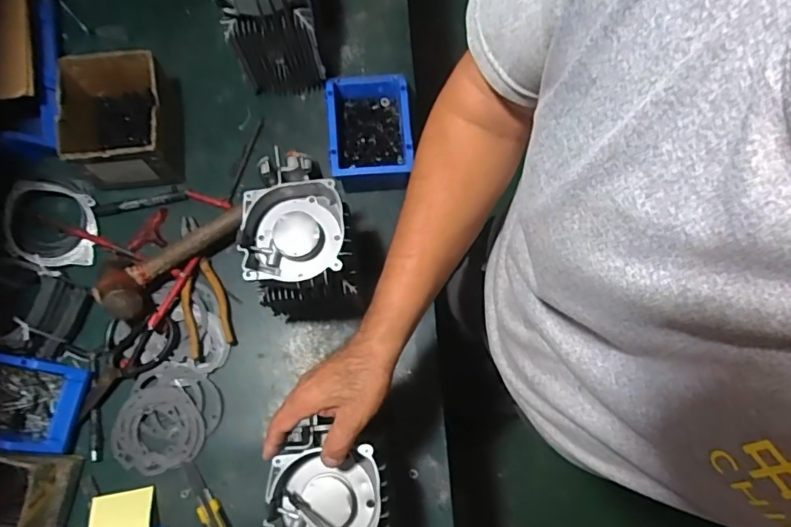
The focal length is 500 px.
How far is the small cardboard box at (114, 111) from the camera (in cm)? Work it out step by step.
Edges: (121, 50), (121, 188)
Real size: about 19.7 cm
Size in pixels = 188 - 50 = 138 px
Depth = focal length * real size / size in pixels = 500 * 19.7 / 138 = 71.4 cm
